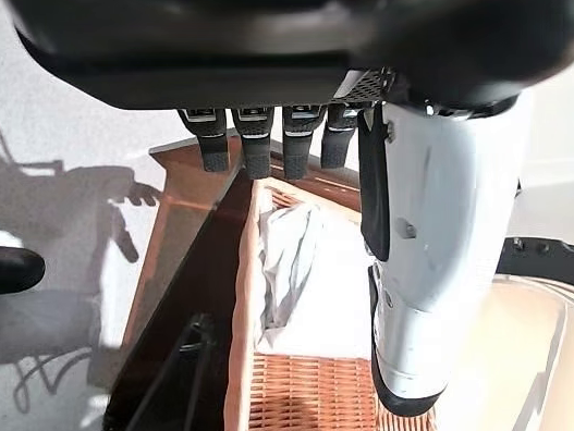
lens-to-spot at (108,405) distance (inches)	21.7
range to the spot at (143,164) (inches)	23.8
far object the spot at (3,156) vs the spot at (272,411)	spot at (3,156)
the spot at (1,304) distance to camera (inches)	18.7
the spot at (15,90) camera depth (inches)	19.3
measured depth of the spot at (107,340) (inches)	22.0
